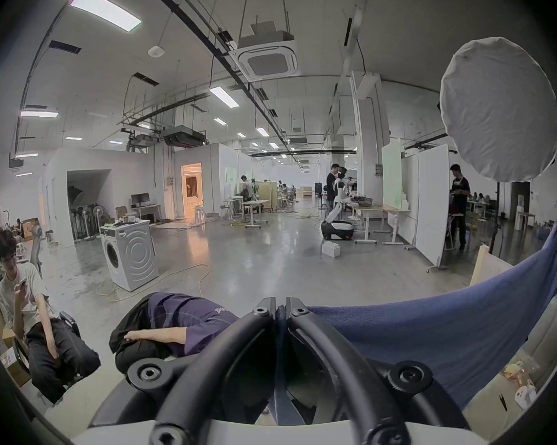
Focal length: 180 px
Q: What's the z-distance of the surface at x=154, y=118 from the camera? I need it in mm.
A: ~5200 mm.
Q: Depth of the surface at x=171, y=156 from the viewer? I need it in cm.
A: ~642.3 cm.
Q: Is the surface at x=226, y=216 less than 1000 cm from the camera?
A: Yes.
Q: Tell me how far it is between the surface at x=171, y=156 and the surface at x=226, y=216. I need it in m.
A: ~3.547 m.
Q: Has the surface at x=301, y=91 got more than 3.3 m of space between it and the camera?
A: Yes.
